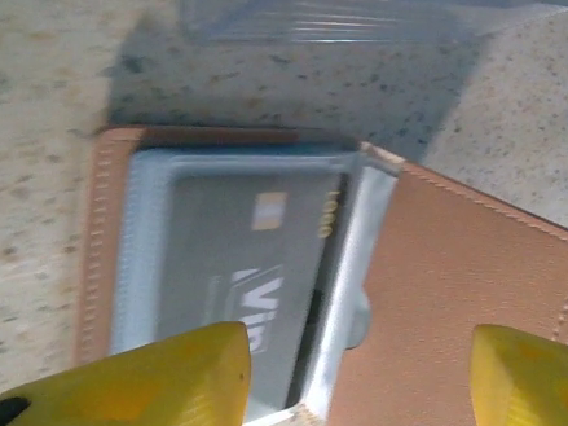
Query: If the open brown wallet located at 456,295 drifted to the right in the image, would it gain clearance from the grey card located at 242,257? Answer in JSON.
Result: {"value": "yes"}
Query: If the camera swivels sideways, in which direction, right or left, is the open brown wallet located at 456,295 lost before it is ever centred? Answer in JSON.
Result: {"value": "left"}
